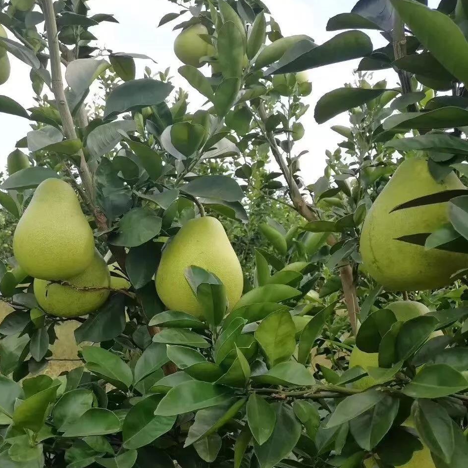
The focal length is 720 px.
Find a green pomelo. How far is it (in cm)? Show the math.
Position in the image: (54, 234)
Endpoints: (54, 178), (54, 279)
Apparent size = 279 − 178 = 101 px
Real size ≈ 14.2 cm
Distance from the camera = focal length × real size ÷ apparent size = 720 × 14.2 ÷ 101 = 101.2 cm
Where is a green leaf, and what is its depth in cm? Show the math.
Position in the image: (324, 53)
Endpoints: (265, 72), (371, 40)
Apparent size = √((371 − 265)² + (72 − 40)²) = 111 px
Real size ≈ 13.3 cm
Distance from the camera = focal length × real size ÷ apparent size = 720 × 13.3 ÷ 111 = 86.3 cm
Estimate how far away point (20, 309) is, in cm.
124.0
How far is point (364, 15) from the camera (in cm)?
86.3
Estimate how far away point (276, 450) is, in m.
0.788
